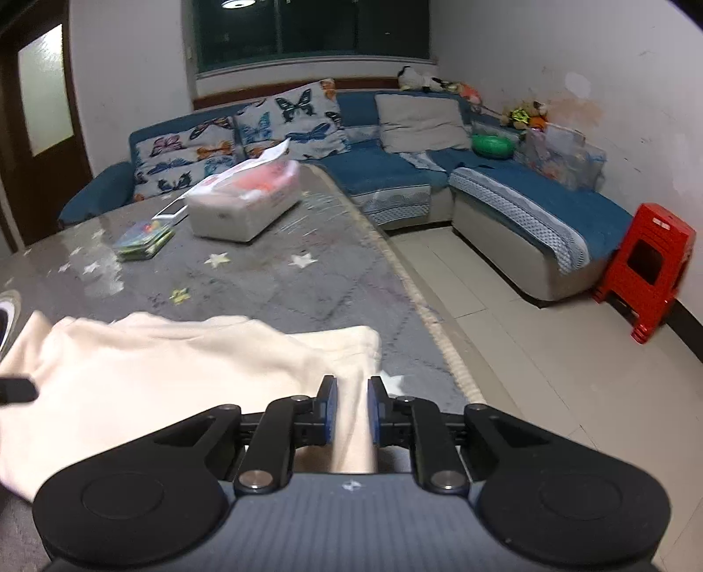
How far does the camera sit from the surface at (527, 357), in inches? Maybe 40.4 in.
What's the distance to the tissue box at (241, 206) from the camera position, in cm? Depth: 29.9 cm.
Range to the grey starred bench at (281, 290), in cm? The camera is 26.2 cm from the grey starred bench at (281, 290).
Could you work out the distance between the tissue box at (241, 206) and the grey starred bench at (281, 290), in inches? Roughly 4.1 in in a straight line.
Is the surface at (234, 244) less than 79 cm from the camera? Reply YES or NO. YES
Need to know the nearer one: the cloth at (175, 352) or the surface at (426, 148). Looks like the cloth at (175, 352).
